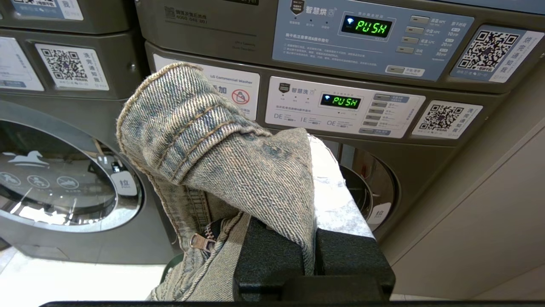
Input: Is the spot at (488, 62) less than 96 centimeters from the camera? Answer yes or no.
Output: Yes
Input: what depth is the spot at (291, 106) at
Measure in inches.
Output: 20.6 inches
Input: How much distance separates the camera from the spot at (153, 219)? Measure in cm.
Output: 92.5 centimeters
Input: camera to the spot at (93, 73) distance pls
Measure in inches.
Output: 20.9 inches
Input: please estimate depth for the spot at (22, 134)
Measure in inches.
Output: 25.7 inches
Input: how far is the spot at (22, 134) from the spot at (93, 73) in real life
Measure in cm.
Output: 29.4 centimeters
